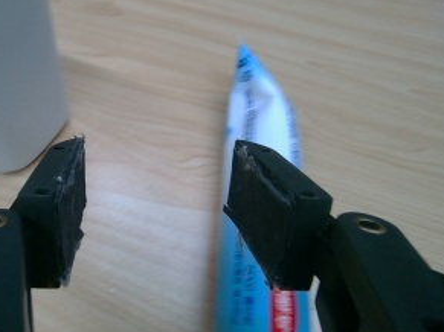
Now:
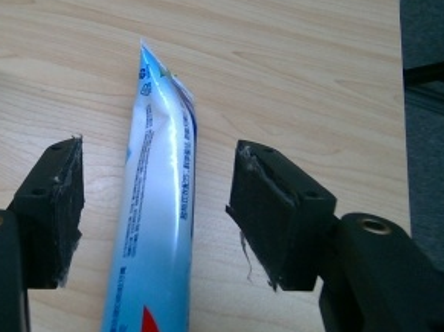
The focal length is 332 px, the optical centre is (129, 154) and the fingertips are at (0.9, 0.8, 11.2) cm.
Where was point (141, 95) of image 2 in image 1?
[238, 82]
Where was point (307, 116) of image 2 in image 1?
[386, 118]
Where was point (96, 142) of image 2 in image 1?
[189, 128]
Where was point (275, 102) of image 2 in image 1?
[353, 105]
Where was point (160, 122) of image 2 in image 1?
[263, 102]
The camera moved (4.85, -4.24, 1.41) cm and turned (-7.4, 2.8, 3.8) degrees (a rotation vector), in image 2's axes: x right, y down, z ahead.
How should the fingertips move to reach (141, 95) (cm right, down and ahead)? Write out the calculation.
In image 1: (238, 82)
Lens distortion: small
Without the rotation = (238, 82) rotated by (7.4, -2.8, -3.8) degrees = (218, 30)
Shift in x = 218 − 141 = 77 px
Pixels from centre = 218 − 129 = 89 px
Depth = (focal length × move right − pixels from centre × move ahead) / shift = (332 × 4.85 − 89 × 1.41) / 77 = (1610.2 − 125.49) / 77 = 1484.71 / 77 = 19.3 cm
Right of the camera = (x − centre x) × depth / focal length = (141 − 129) × 19.3 / 332 = 0.7 cm
Down from the camera = (y − centre y) × depth / focal length = (95 − 154) × 19.3 / 332 = -3.4 cm
From the fingertips = (right, down, depth) − fingertips = (0.7, -3.4, 19.3) − (0.9, 0.8, 11.2) = (-0.2, -4.2, 8.1) cm
Between the fingers? no
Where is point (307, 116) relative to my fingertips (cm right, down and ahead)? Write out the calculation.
In image 1: (386, 118)
Lens distortion: small
Without the rotation = (386, 118) rotated by (7.4, -2.8, -3.8) degrees = (363, 59)
Shift in y = 59 − 116 = -57 px
Pixels from centre = 59 − 154 = -95 px
Depth = (focal length × move down − pixels from centre × move ahead) / shift = (332 × (-4.24) − (-95) × 1.41) / (-57) = (-1407.68 − (-133.95)) / (-57) = -1273.73 / (-57) = 22.3 cm
Right of the camera = (x − centre x) × depth / focal length = (307 − 129) × 22.3 / 332 = 12.0 cm
Down from the camera = (y − centre y) × depth / focal length = (116 − 154) × 22.3 / 332 = -2.6 cm
From the fingertips = (right, down, depth) − fingertips = (12.0, -2.6, 22.3) − (0.9, 0.8, 11.2) = (11.1, -3.4, 11.1) cm
Between the fingers? no
